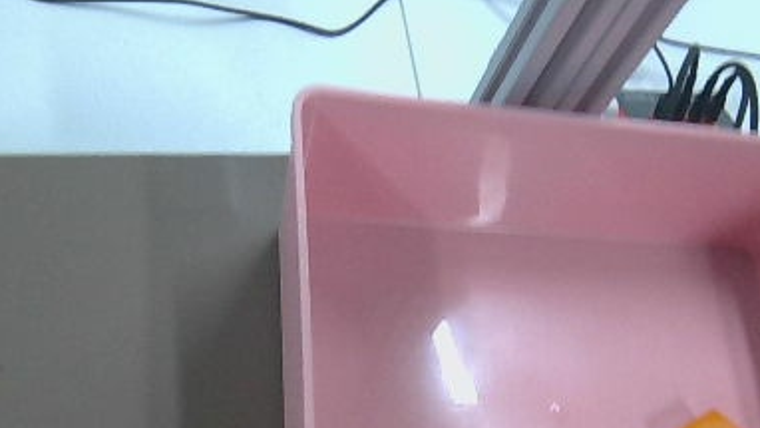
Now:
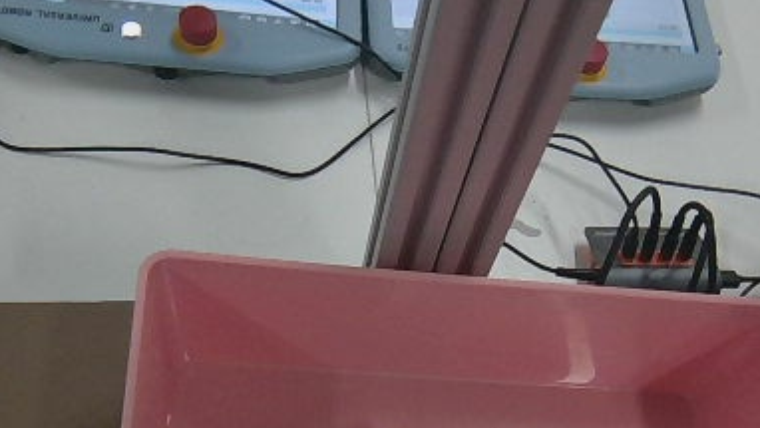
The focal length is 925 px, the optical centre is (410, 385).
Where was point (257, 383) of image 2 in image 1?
[358, 238]
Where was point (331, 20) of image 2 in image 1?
out of view
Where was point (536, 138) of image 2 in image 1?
out of view
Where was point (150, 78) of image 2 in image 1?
out of view
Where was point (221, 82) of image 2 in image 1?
out of view
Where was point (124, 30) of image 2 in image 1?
out of view
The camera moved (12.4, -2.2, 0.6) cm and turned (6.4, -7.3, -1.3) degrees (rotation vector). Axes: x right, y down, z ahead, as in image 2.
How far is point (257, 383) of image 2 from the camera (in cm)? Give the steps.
Match in image 1: (358, 238)
Lens distortion: small
Corrected for the turn = (358, 238) rotated by (-6.4, 7.3, 1.3) degrees = (478, 343)
Disparity in x = 478 − 257 = 221 px
Pixels from centre = 478 − 410 = 68 px
Depth = (focal length × move right − pixels from centre × move ahead) ÷ disparity = (925 × 12.4 − 68 × 0.6) ÷ 221 = (11470 − 40.8) ÷ 221 = 11429.2 ÷ 221 = 51.7 cm
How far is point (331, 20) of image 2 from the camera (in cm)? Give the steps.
Match in image 1: out of view, so can't triangulate
Estimated depth ≈ 74.2 cm
